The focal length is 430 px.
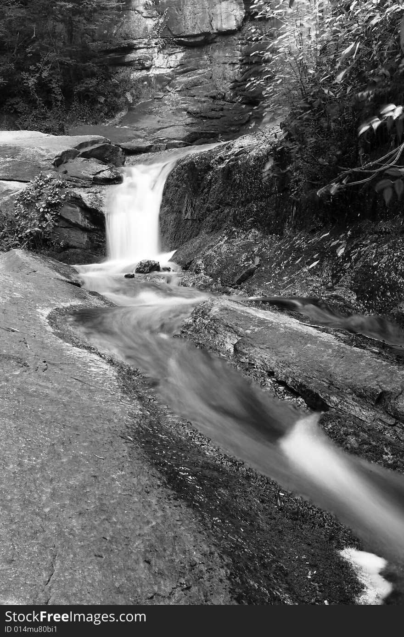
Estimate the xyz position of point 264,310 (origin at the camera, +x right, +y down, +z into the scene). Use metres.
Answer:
(0.64, -0.09, 4.45)

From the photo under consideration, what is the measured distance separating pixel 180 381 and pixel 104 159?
29.7ft

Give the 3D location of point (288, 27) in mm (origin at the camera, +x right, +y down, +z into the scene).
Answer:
(1099, -3701, 5496)

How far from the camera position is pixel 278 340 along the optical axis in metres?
3.35

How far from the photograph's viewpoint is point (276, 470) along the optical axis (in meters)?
2.47

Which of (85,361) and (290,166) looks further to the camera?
(290,166)

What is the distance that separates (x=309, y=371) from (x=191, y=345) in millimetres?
1084

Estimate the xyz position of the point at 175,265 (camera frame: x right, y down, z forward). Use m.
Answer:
(-0.43, -0.87, 7.12)

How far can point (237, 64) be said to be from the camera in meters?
17.2

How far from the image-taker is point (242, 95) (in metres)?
16.7

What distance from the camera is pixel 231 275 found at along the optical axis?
19.7ft

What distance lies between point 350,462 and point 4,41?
2072 centimetres

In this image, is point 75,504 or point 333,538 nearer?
point 75,504

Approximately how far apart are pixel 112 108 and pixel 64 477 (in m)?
18.7

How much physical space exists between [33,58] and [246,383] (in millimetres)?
19655

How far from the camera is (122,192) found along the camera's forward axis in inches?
360

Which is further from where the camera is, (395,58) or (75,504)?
(395,58)

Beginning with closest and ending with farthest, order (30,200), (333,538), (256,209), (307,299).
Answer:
(333,538)
(307,299)
(256,209)
(30,200)

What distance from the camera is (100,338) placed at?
3754 millimetres

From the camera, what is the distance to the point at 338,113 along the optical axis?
4.92 meters

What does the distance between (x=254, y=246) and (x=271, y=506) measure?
175 inches

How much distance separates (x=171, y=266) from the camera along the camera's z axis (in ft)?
23.5

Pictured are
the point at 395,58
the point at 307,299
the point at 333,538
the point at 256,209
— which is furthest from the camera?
the point at 256,209
